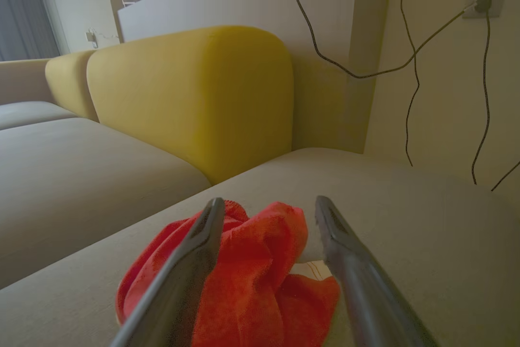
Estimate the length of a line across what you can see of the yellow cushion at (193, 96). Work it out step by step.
True span: about 40.6 cm
Opposite edges: (182, 32), (209, 180)
Span in pixels = sqrt((209 - 182)^2 + (180 - 32)^2) = 150 px
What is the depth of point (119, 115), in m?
0.95
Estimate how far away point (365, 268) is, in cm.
6.8
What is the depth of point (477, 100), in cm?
64.0
